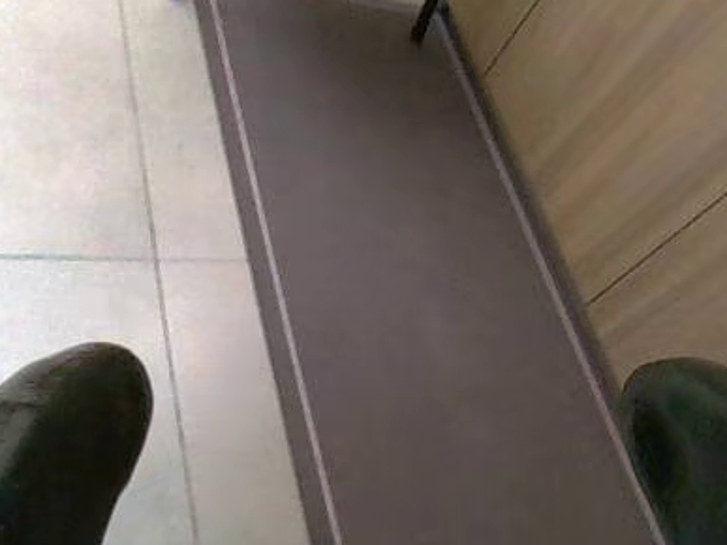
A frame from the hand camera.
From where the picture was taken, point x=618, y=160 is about 47 inches away.
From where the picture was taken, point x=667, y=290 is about 44 inches away.
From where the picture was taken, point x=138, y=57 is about 45 inches away.
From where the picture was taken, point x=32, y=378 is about 3 inches away.
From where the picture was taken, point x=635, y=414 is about 4 inches away.
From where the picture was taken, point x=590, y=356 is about 47 inches away.
